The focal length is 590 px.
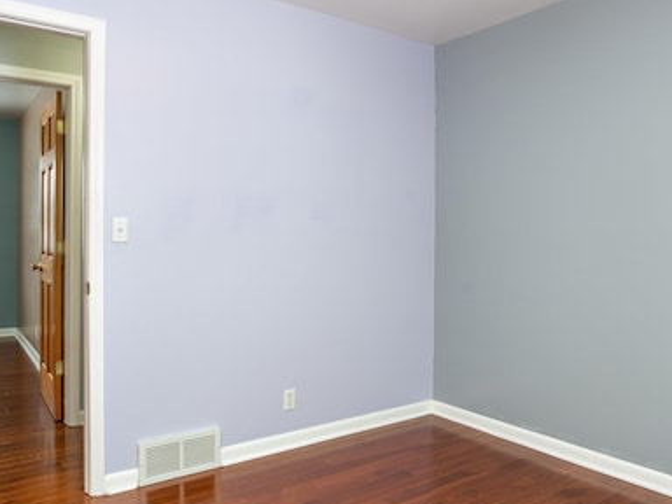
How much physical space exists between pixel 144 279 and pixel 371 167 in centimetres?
156

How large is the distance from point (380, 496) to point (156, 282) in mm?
1467

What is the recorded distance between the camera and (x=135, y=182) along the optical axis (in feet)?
9.23

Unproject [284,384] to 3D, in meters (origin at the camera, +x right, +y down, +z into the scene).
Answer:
(-0.29, 0.75, 3.33)

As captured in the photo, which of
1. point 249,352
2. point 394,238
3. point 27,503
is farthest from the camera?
point 394,238

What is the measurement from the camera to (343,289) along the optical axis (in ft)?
11.7

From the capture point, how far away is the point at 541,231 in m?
3.33

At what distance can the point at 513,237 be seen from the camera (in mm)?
3478

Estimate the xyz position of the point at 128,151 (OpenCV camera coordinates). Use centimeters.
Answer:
(-97, -47, 279)

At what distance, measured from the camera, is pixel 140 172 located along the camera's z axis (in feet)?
9.27

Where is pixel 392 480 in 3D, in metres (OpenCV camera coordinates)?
(0.28, 1.13, 2.90)

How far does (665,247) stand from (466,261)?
1225 millimetres

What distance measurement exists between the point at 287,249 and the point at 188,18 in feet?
4.23

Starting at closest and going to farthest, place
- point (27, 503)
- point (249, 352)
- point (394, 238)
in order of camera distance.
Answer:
point (27, 503)
point (249, 352)
point (394, 238)

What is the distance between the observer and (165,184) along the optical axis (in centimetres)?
290

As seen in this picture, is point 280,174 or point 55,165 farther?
point 55,165

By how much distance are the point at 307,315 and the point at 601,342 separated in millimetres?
1583

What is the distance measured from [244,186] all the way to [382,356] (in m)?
1.42

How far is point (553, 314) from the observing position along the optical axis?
326 centimetres

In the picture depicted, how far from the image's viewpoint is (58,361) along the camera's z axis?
3.83 meters

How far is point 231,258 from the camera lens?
10.2ft

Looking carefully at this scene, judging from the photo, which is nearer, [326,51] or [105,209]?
[105,209]
